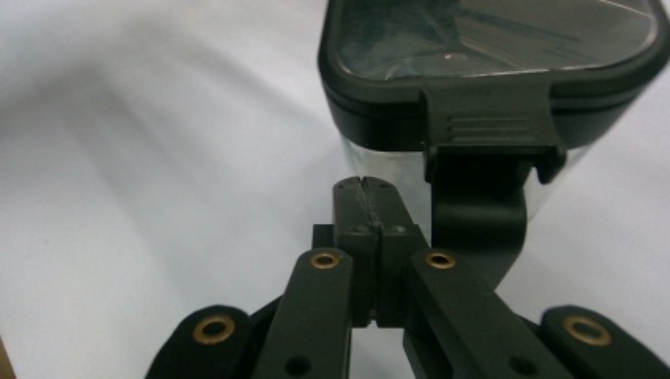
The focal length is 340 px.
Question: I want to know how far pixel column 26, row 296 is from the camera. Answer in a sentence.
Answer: That's 17.1 centimeters.

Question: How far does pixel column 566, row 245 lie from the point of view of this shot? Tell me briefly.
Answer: About 13.2 centimeters from the camera.

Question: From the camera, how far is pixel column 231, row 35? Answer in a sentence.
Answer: That's 24.1 centimeters.

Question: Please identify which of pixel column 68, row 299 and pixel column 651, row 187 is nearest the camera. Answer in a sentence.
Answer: I'd say pixel column 651, row 187.

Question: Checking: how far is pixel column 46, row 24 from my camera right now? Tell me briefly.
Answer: Roughly 29.3 centimeters.

